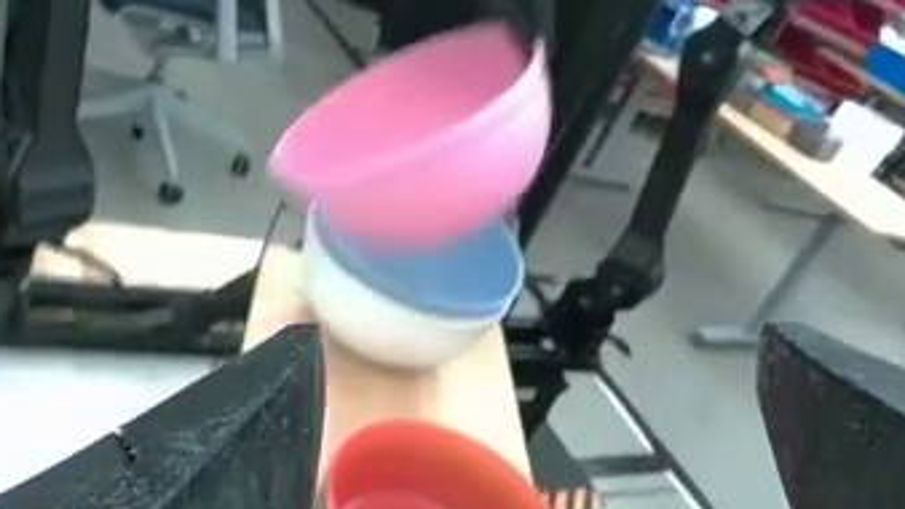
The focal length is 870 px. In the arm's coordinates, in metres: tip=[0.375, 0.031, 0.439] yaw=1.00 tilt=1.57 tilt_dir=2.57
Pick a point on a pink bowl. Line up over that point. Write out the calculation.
Pink bowl: at (413, 151)
Going straight down, the gripper lands: below the image
Error right in the image ≈ -0.009 m
Error up in the image ≈ 0.305 m
Image right, in the arm's axes = (cos(yaw), sin(yaw)) = (cos(1.00), sin(1.00)) = (0.540, 0.841)
Image up, in the arm's axes = (-sin(yaw), cos(yaw)) = (-0.841, 0.540)
Move = error right × image right + error up × image up = -0.009 × (0.540, 0.841) + 0.305 × (-0.841, 0.540) = (-0.261, 0.157) m
New position = tip + move = (0.375, 0.031) + (-0.261, 0.157) = (0.114, 0.188) m
Distance to move = √((-0.261)² + 0.157²) = 0.305 m
Lined up before moving (within 0.02 m)? 0.305 ≥ 0.02, so no
